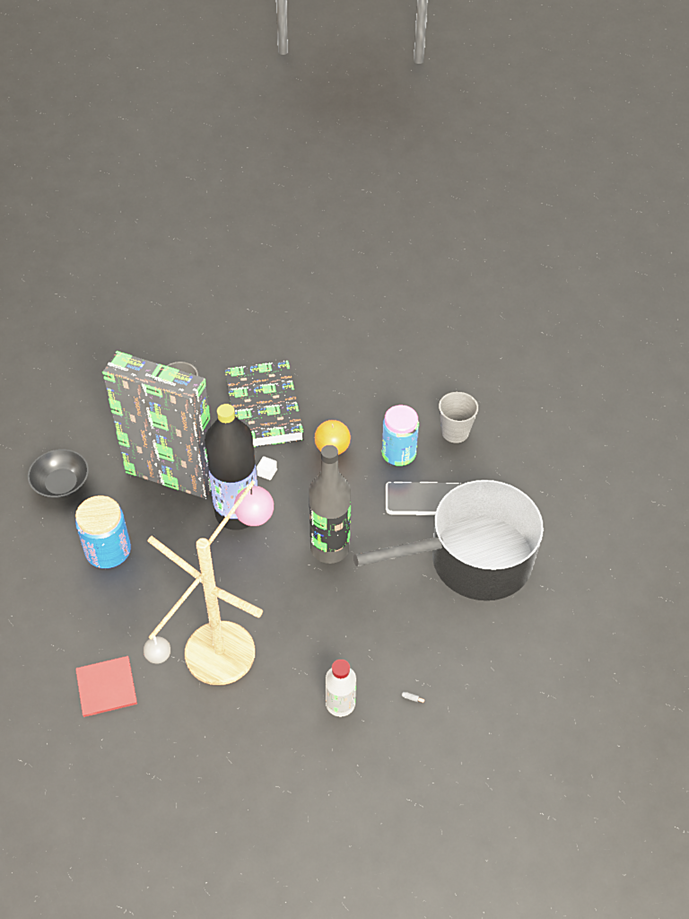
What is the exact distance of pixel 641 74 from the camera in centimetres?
322.7

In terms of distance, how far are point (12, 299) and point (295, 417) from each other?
0.755 metres

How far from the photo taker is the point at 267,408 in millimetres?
2449

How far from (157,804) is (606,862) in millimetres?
743

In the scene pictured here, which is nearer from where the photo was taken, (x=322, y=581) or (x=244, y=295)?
(x=322, y=581)

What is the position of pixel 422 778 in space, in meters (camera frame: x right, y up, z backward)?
(0.132, -0.541, -1.987)

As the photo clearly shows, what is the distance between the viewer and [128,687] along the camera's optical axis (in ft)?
6.821

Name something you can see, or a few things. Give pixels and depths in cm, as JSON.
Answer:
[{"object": "box", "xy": [161, 422], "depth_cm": 219.0}]

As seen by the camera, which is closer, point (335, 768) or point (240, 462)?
point (335, 768)

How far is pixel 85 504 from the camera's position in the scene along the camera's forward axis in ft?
7.132

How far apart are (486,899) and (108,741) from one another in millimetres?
688

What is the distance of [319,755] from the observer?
201.1 cm

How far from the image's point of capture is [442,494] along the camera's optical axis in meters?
2.340

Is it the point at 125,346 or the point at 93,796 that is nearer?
the point at 93,796

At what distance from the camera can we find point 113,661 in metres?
2.110

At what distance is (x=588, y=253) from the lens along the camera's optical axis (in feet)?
9.139

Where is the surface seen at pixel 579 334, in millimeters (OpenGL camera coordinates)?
(526, 280, -2624)

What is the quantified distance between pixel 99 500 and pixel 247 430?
1.027 ft
